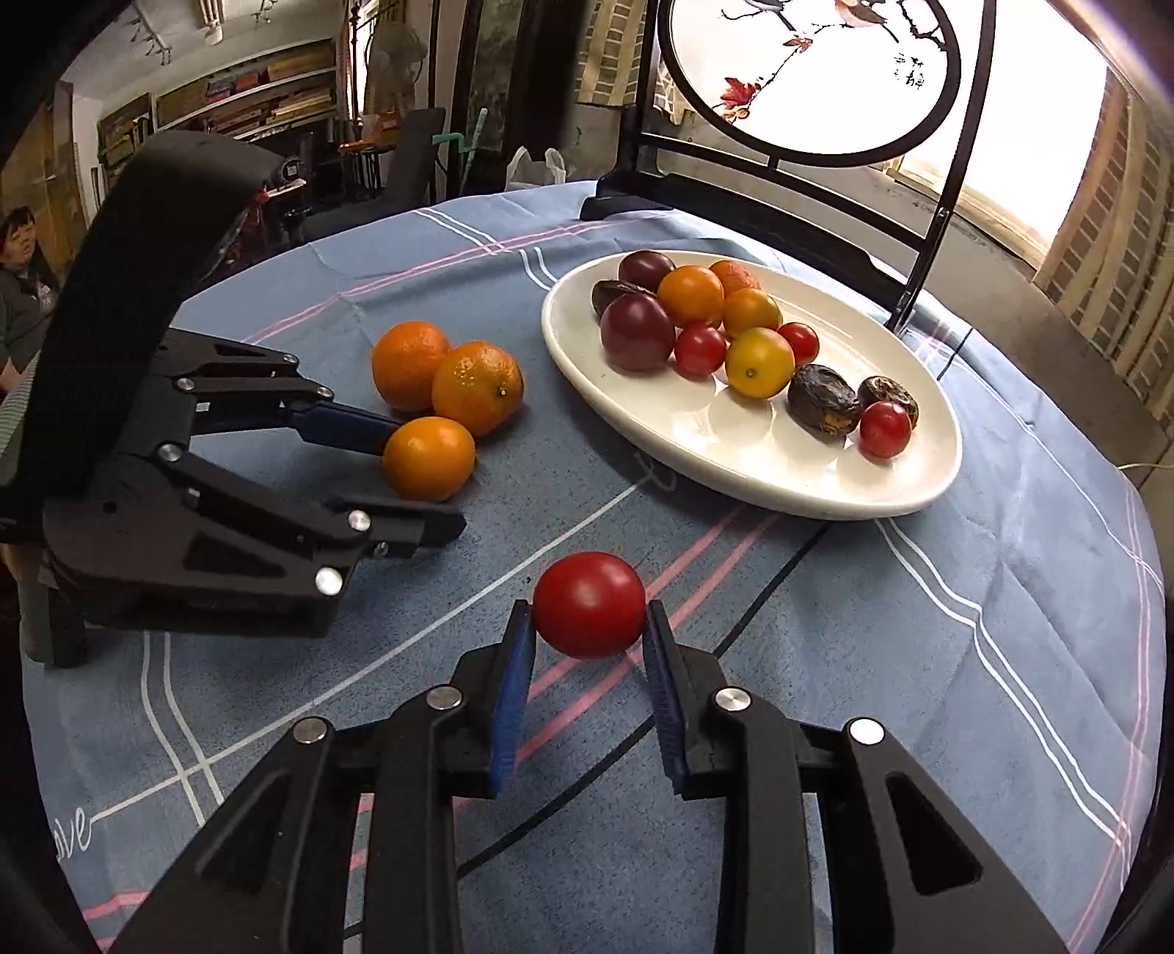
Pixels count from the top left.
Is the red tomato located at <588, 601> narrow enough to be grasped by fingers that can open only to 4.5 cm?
Yes

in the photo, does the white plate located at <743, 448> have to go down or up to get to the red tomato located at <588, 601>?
Down

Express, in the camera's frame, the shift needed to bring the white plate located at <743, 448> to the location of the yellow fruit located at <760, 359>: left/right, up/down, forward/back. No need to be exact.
1 cm right, 5 cm up, 0 cm forward

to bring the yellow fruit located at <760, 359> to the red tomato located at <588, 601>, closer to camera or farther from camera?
Closer

